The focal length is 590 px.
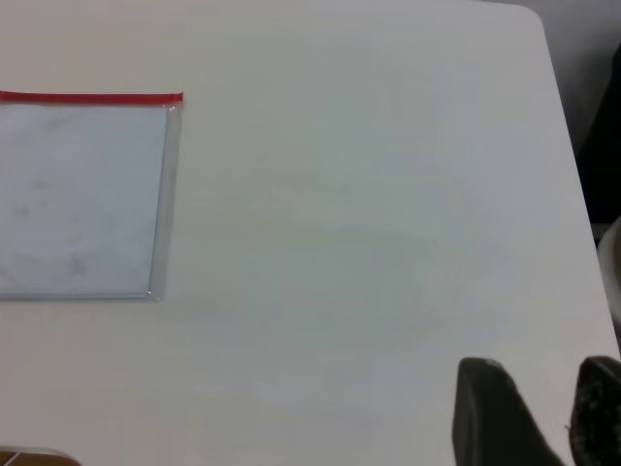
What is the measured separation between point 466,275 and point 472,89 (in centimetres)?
23.5

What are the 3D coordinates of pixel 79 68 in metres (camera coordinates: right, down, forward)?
(-0.244, -0.183, 0.643)

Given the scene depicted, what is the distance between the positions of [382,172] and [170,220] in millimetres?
212

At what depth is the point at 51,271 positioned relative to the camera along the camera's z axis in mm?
514

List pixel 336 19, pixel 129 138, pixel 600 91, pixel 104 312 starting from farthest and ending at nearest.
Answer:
1. pixel 600 91
2. pixel 336 19
3. pixel 129 138
4. pixel 104 312

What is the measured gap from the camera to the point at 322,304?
51.1 centimetres

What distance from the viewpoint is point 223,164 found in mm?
585

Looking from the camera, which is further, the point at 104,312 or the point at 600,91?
the point at 600,91

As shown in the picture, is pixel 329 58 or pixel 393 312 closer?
pixel 393 312

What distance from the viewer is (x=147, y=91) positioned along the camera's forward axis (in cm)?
63.1

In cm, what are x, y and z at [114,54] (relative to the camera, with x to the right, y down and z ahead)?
(-21.1, -20.3, 65.8)

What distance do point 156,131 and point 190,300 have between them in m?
0.195

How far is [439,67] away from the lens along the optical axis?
2.197 ft

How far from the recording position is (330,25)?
700 millimetres

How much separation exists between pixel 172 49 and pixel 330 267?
325 millimetres

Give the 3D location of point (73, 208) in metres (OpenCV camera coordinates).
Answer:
(-0.214, -0.028, 0.548)

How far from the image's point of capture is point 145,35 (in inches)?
26.64

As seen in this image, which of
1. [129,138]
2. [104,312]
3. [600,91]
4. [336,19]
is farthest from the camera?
[600,91]

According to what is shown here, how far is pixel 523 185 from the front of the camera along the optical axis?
58.7 centimetres

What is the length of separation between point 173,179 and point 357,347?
240 millimetres

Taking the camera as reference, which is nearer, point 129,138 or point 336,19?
point 129,138

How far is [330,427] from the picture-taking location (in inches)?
17.99

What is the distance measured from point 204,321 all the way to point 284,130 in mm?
225
